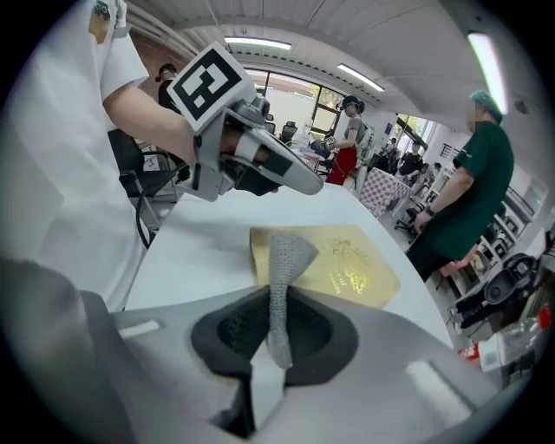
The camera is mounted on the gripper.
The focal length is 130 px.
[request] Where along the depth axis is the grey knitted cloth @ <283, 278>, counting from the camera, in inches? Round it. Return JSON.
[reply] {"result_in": 4}
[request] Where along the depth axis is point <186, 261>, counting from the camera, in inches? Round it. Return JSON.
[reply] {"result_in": 7}
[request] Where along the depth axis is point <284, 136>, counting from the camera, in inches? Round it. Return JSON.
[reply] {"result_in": 130}
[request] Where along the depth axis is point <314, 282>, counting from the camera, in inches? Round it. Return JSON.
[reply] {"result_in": 6}
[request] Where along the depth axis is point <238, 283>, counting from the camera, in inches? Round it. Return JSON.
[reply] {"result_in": 7}
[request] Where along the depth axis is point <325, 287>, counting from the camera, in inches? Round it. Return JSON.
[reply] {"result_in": 6}
